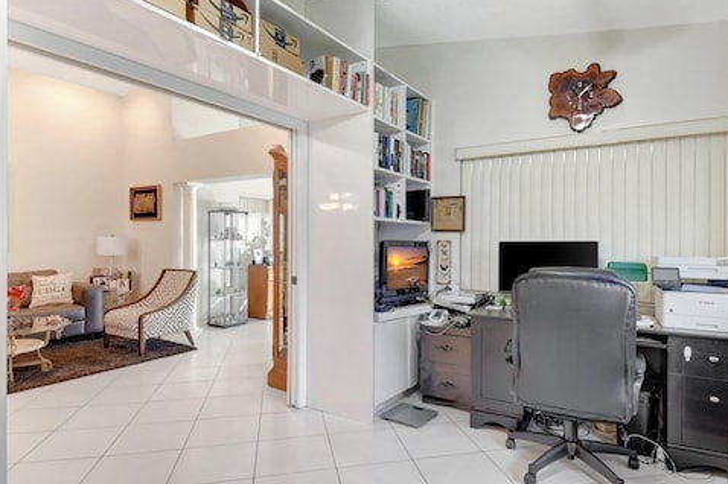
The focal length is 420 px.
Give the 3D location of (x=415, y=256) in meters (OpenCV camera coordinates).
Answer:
(0.43, 0.12, 3.51)

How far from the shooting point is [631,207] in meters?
2.93

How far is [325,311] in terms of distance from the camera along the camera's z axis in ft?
10.2

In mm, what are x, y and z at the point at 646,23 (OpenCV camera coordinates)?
(1946, -1499, 2842)

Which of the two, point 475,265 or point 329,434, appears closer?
point 329,434

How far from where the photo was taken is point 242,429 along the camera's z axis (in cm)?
280

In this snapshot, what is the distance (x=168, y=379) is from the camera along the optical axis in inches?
152

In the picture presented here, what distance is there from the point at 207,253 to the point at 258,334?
1427 mm

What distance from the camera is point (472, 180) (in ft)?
11.7

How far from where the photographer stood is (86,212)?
632cm

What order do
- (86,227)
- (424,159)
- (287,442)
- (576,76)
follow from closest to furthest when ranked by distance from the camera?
(287,442), (576,76), (424,159), (86,227)

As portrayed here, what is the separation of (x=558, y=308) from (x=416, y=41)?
2672 millimetres

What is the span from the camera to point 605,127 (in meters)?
3.02

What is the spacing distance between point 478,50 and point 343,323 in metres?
2.48

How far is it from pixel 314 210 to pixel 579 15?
7.55 ft

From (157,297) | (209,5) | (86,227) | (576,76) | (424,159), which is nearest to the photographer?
(209,5)

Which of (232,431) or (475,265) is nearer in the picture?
(232,431)

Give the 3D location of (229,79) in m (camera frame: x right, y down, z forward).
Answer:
(-0.72, -0.87, 2.33)

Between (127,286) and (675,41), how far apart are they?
6.76m

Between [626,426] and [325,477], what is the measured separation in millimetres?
1797

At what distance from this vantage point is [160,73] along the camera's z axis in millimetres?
2275

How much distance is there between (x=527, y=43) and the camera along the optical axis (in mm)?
3290
